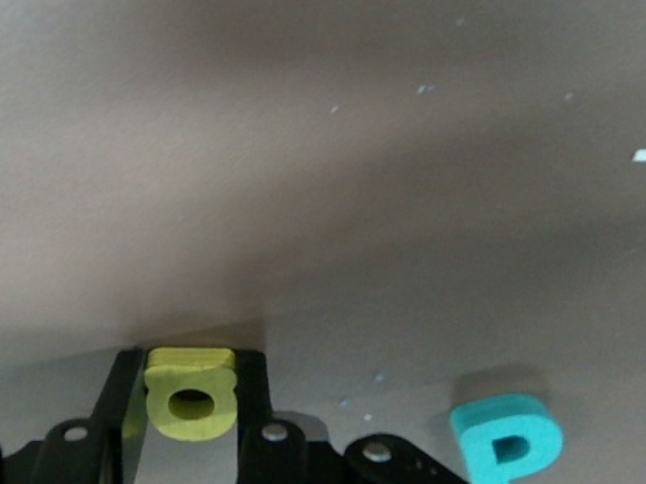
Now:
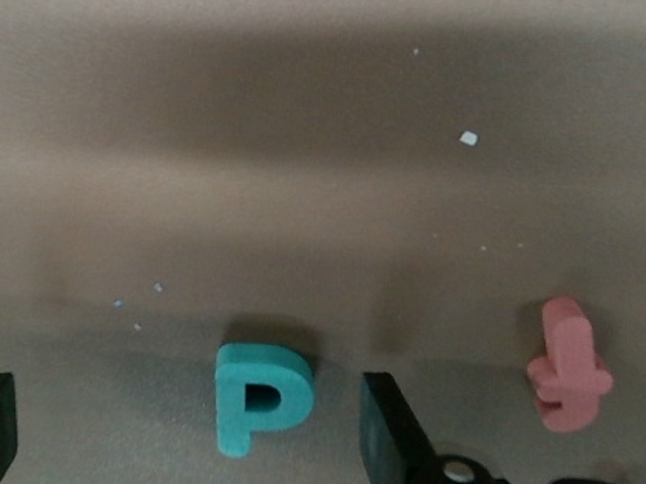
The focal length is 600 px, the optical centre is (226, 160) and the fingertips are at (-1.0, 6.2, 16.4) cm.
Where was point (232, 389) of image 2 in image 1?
[479, 449]
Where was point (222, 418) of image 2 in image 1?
[477, 478]
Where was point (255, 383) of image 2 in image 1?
[500, 437]
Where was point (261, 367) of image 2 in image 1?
[502, 421]
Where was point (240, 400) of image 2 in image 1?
[490, 457]
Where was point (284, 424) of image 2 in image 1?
[539, 465]
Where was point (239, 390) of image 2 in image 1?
[487, 448]
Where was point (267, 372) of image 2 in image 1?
[509, 424]
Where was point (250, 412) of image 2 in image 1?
[503, 464]
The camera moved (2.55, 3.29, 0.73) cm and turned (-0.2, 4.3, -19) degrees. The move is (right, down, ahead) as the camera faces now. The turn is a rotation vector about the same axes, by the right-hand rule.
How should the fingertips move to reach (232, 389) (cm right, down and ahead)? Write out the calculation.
Same point in image 1: (479, 449)
Lens distortion: small
With the camera's turn undone = (479, 449) rotated by (0.2, -4.3, 19) degrees = (324, 498)
Parallax in y = 498 - 389 = 109 px
Pixels from centre = 498 - 160 = 338 px
Depth = (focal length * move down - pixels from centre * move ahead) / parallax = (600 * 3.29 - 338 * 0.73) / 109 = (1974 - 246.74) / 109 = 1727.26 / 109 = 15.8 cm
Right of the camera = (x - centre x) * depth / focal length = (232 - 226) * 15.8 / 600 = 0.2 cm
Down from the camera = (y - centre y) * depth / focal length = (389 - 160) * 15.8 / 600 = 6.0 cm
Offset = (right, down, depth) - fingertips = (0.2, 6.0, 15.8) - (-1.0, 6.2, 16.4) = (1.2, -0.2, -0.6) cm
If I closed now, would that point be between the fingertips? yes
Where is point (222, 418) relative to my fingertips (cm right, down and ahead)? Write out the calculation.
Same point in image 1: (477, 478)
Lens distortion: small
With the camera's turn undone = (477, 478) rotated by (0.2, -4.3, 19) degrees = (313, 524)
Parallax in y = 524 - 418 = 106 px
Pixels from centre = 524 - 160 = 364 px
Depth = (focal length * move down - pixels from centre * move ahead) / parallax = (600 * 3.29 - 364 * 0.73) / 106 = (1974 - 265.72) / 106 = 1708.28 / 106 = 16.1 cm
Right of the camera = (x - centre x) * depth / focal length = (222 - 226) * 16.1 / 600 = -0.1 cm
Down from the camera = (y - centre y) * depth / focal length = (418 - 160) * 16.1 / 600 = 6.9 cm
Offset = (right, down, depth) - fingertips = (-0.1, 6.9, 16.1) - (-1.0, 6.2, 16.4) = (0.9, 0.7, -0.3) cm
If I closed now, would that point be between the fingertips? yes
